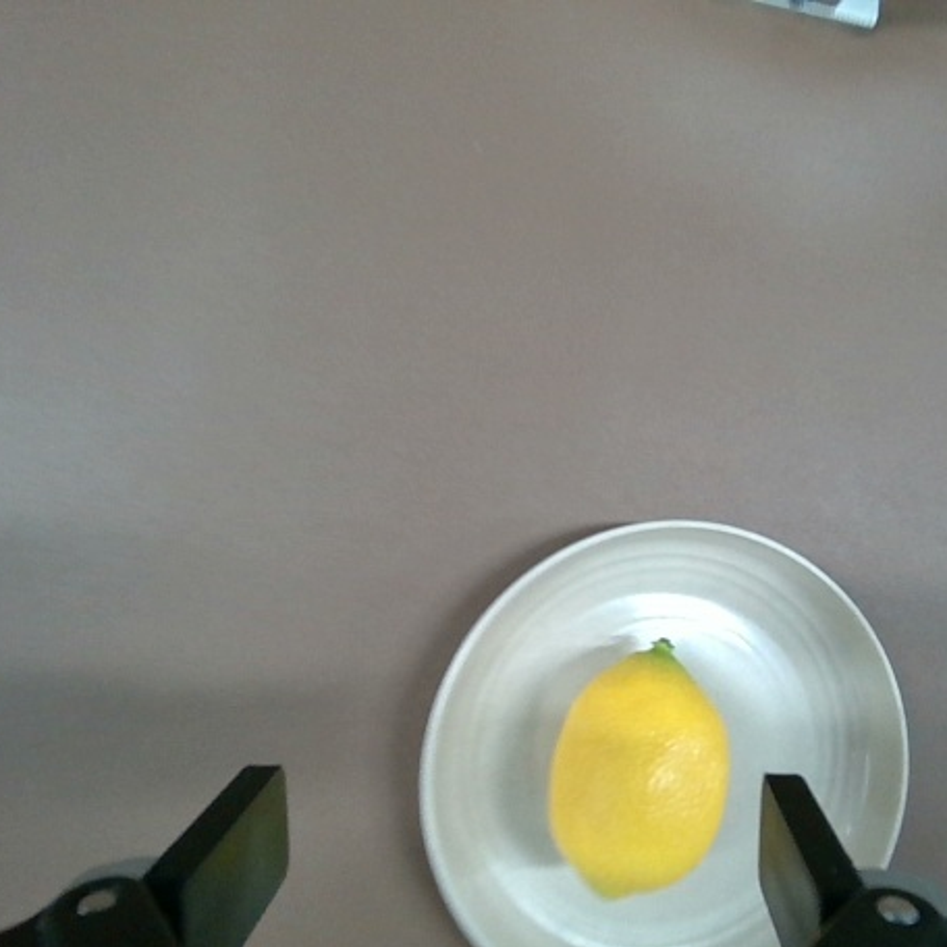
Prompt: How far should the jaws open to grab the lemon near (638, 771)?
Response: about 2.8 inches

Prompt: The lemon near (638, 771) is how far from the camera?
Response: about 10.5 inches

